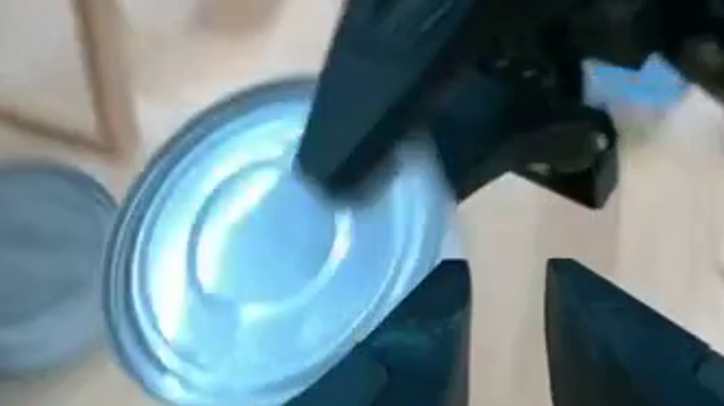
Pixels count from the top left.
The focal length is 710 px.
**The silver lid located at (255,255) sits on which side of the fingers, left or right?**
left

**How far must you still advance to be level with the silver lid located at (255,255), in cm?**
5.0

